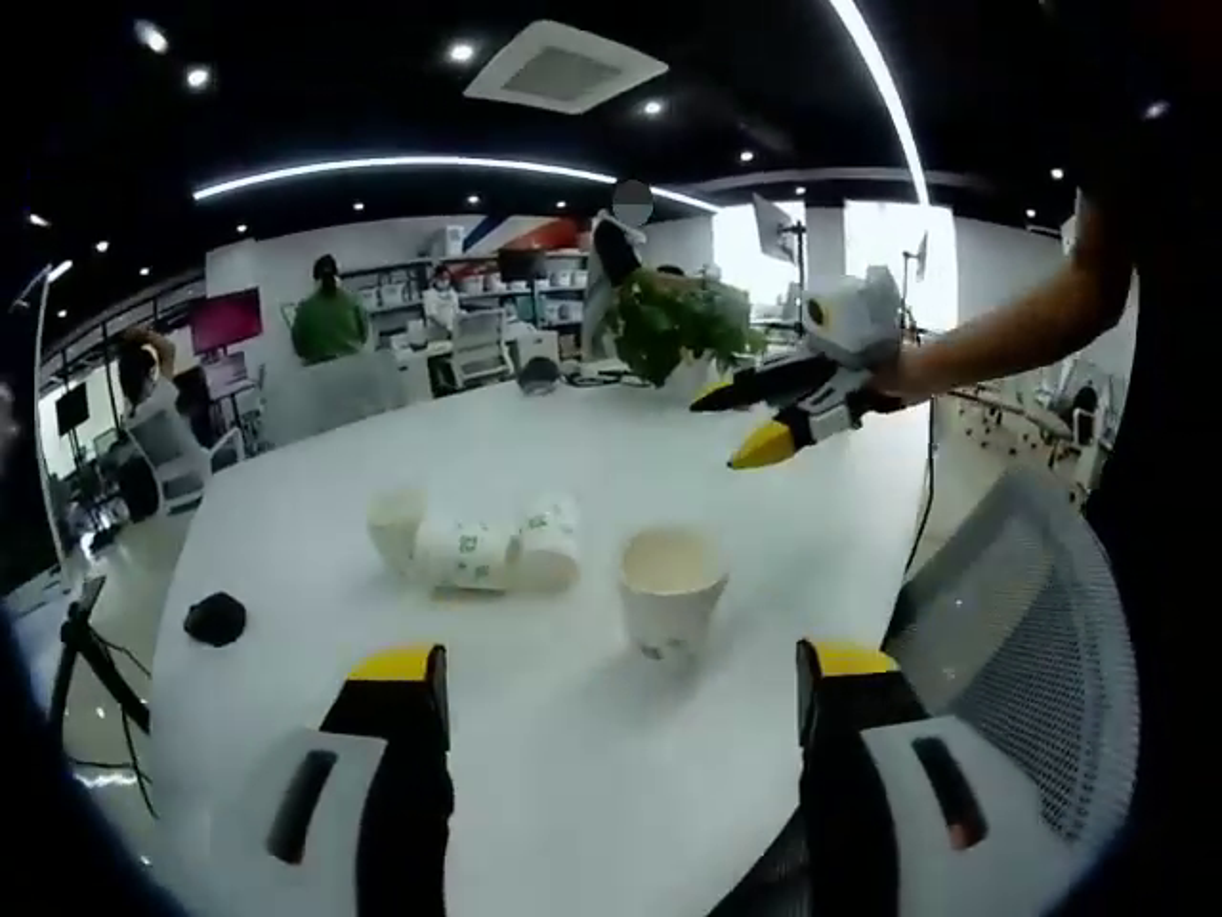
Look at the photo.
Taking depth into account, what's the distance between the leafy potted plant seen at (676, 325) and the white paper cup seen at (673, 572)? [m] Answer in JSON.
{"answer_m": 0.652}
